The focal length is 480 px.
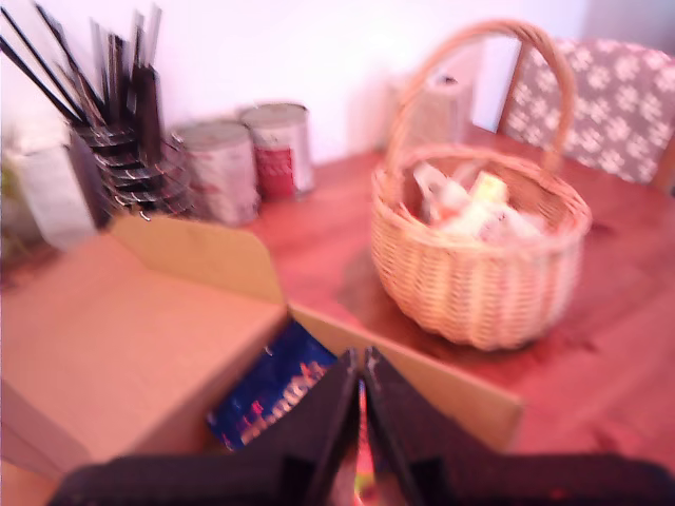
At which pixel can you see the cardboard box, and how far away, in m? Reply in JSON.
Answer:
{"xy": [126, 337], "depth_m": 0.395}

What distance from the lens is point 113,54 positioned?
0.506 m

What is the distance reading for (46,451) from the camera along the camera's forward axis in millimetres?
305

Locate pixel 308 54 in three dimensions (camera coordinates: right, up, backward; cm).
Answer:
(-5.5, 31.3, -73.1)

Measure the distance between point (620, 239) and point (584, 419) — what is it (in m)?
0.310

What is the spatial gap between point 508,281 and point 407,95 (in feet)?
0.585

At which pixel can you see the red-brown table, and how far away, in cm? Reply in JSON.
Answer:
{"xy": [623, 358], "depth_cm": 43.6}

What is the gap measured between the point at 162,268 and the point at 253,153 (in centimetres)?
23.7

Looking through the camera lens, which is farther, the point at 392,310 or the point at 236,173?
the point at 236,173

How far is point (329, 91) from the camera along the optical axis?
781 millimetres

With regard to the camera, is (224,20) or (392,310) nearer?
(392,310)

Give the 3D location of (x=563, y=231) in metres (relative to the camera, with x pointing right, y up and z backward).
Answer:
(0.185, 0.023, -0.405)

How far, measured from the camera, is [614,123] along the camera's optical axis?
806 millimetres

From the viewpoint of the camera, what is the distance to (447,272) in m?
0.401

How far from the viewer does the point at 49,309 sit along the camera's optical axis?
437mm

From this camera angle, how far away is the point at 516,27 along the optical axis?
38.7 centimetres

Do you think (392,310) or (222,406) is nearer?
(222,406)

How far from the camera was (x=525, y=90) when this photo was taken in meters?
0.955

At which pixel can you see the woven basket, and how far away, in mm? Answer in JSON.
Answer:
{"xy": [480, 264], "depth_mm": 386}

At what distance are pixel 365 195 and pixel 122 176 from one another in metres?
0.337
